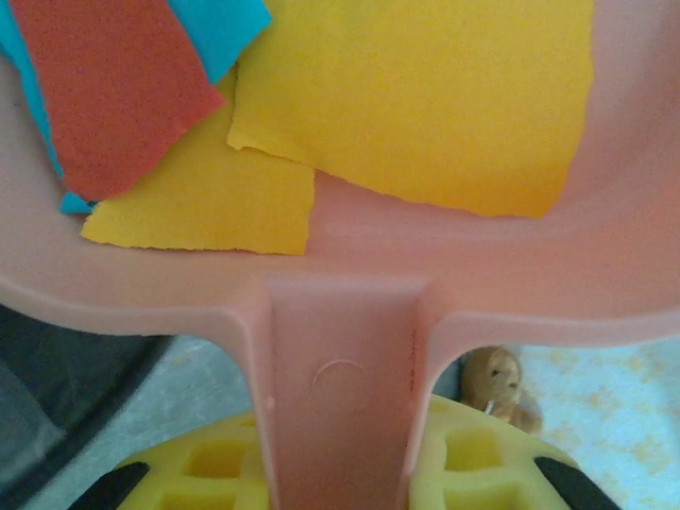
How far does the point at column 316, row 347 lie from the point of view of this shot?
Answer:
62mm from the camera.
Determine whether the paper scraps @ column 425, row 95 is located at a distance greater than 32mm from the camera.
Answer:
yep
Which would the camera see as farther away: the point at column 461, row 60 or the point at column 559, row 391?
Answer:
The point at column 559, row 391 sits farther back.
